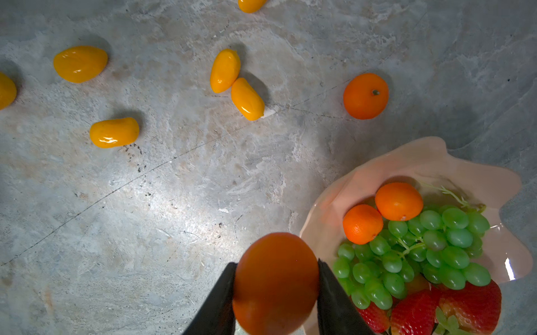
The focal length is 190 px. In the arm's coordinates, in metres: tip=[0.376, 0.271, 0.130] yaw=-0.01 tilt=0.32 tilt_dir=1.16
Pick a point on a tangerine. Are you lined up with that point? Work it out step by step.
Tangerine: at (277, 274)
Spot straight below the gripper: (274, 272)
Error right in the picture ~ -0.001 m
Error up in the picture ~ 0.013 m
Picture right, in the arm's axes = (cos(yaw), sin(yaw)) = (cos(-0.01), sin(-0.01)) = (1.000, -0.010)
Picture up, in the arm's axes = (-sin(yaw), cos(yaw)) = (0.010, 1.000)
Move = error right * picture right + error up * picture up = -0.001 * (1.000, -0.010) + 0.013 * (0.010, 1.000) = (-0.001, 0.013) m
New position = tip + move = (0.376, 0.271) + (-0.001, 0.013) = (0.375, 0.284) m
Distance to move = sqrt((-0.001)**2 + 0.013**2) = 0.013 m
Lined up (within 0.02 m)? 0.013 < 0.02, so yes
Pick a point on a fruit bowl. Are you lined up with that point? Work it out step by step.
Fruit bowl: at (420, 163)
Spot straight below the gripper: (274, 272)
Error right in the picture ~ 0.150 m
Error up in the picture ~ 0.038 m
Picture right, in the arm's axes = (cos(yaw), sin(yaw)) = (cos(-0.01), sin(-0.01)) = (1.000, -0.010)
Picture up, in the arm's axes = (-sin(yaw), cos(yaw)) = (0.010, 1.000)
Move = error right * picture right + error up * picture up = 0.150 * (1.000, -0.010) + 0.038 * (0.010, 1.000) = (0.150, 0.036) m
New position = tip + move = (0.376, 0.271) + (0.150, 0.036) = (0.526, 0.307) m
Distance to move = sqrt(0.150**2 + 0.036**2) = 0.154 m
Lined up (within 0.02 m)? 0.154 >= 0.02, so no
